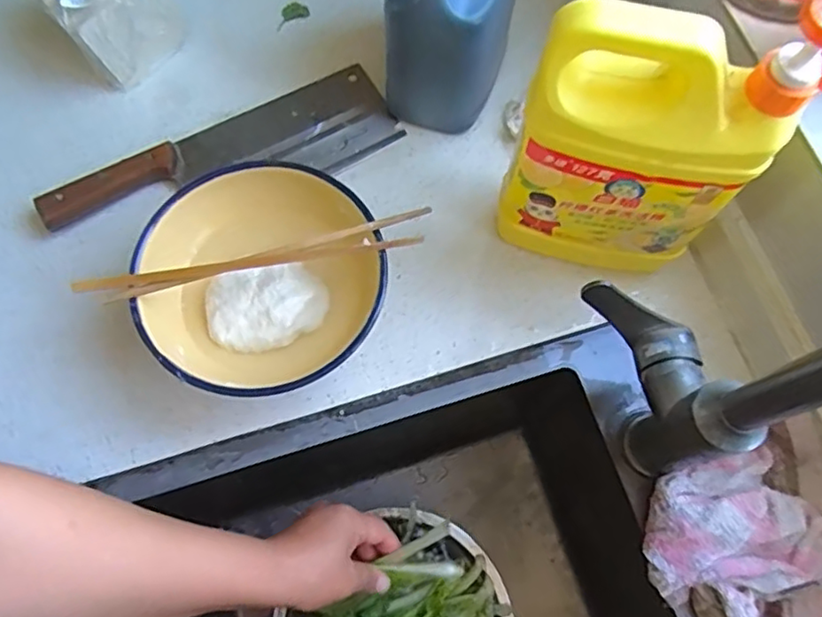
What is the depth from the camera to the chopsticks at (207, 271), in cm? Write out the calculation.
Opposite edges: (72, 290), (429, 213)
Real size parallel to the image plane ≈ 25.0 cm
Size in pixels = √((429 − 72)² + (290 − 213)²) = 365 px
Focal length ≈ 630 px
Depth = focal length × real size ÷ size in pixels = 630 × 25.0 ÷ 365 = 43.2 cm
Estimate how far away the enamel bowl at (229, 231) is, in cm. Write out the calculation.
Opposite edges: (130, 269), (387, 269)
Real size parallel to the image plane ≈ 18.9 cm
Size in pixels = 387 − 130 = 257 px
Depth = focal length × real size ÷ size in pixels = 630 × 18.9 ÷ 257 = 46.3 cm
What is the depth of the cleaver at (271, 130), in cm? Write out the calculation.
Opposite edges: (54, 231), (382, 97)
Real size parallel to the image plane ≈ 29.6 cm
Size in pixels = √((382 − 54)² + (231 − 97)²) = 354 px
Depth = focal length × real size ÷ size in pixels = 630 × 29.6 ÷ 354 = 52.7 cm
